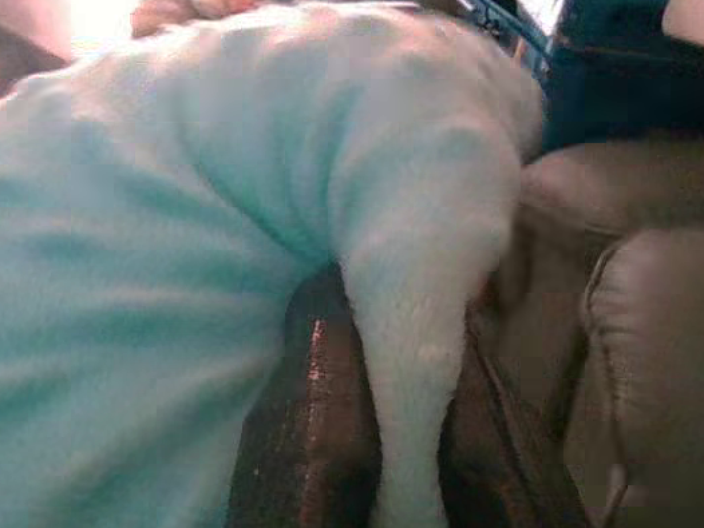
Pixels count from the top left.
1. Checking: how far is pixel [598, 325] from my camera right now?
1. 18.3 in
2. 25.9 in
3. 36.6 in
1. 18.3 in
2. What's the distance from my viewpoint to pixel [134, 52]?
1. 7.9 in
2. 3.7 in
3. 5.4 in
3. 5.4 in
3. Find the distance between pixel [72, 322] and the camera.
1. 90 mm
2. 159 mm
1. 90 mm
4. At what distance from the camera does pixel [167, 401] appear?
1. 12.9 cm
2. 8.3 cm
2. 8.3 cm
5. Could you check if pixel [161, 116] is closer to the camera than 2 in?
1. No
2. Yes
1. No
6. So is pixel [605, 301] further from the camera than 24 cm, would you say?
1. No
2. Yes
2. Yes
